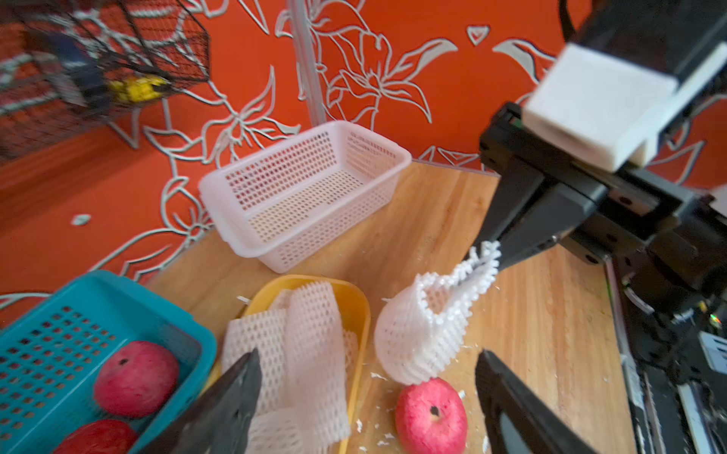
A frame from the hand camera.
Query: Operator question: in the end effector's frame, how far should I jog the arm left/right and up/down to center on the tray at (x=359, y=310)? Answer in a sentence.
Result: The gripper should go 0.011 m left and 0.170 m down.
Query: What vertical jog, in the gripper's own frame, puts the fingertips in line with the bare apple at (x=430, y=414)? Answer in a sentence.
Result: Shift 0.178 m down.
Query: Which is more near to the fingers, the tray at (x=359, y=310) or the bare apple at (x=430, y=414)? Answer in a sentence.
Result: It's the bare apple that's closer.
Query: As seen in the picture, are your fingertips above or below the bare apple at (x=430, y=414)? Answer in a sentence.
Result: The fingertips appear above the bare apple at (x=430, y=414) in the picture.
